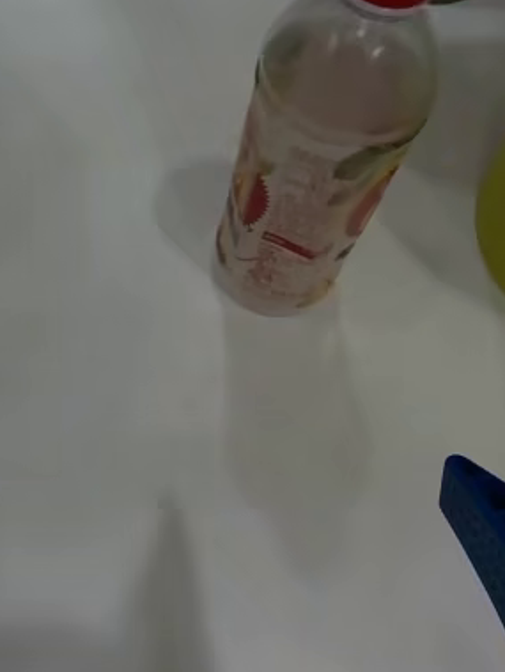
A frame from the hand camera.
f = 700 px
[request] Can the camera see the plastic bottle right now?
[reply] Yep
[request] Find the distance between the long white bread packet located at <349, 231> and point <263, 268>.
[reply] This photo doesn't show any long white bread packet.
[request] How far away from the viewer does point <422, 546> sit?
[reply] 34.3 cm
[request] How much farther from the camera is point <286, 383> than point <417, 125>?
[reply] 10.8 cm
